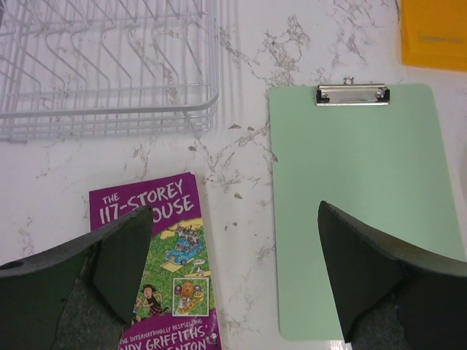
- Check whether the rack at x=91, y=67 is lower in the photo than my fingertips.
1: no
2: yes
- 1
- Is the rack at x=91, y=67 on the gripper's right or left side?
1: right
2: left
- 2
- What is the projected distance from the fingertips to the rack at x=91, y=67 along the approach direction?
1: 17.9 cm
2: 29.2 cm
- 2
